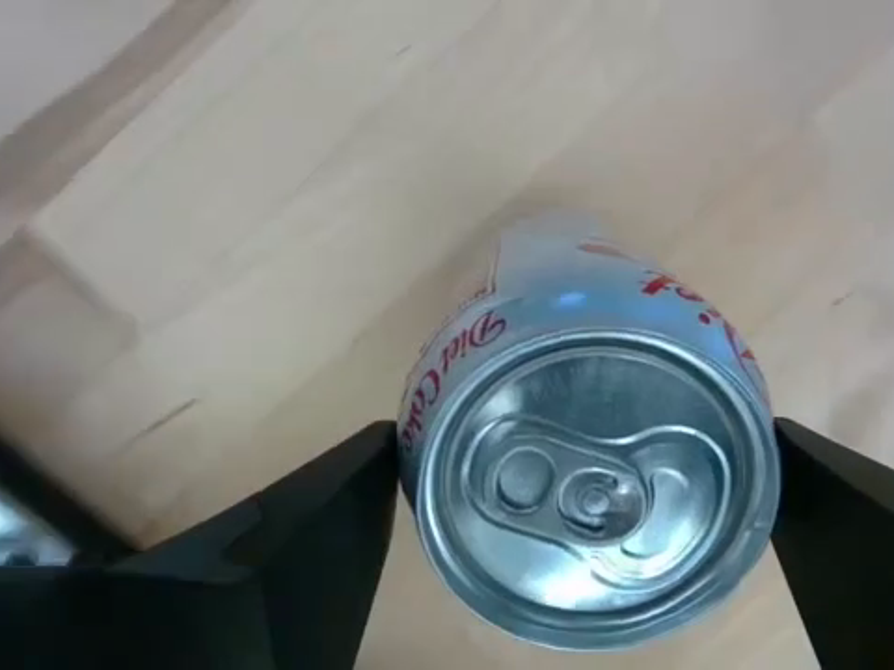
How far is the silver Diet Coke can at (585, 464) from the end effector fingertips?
0.5 inches
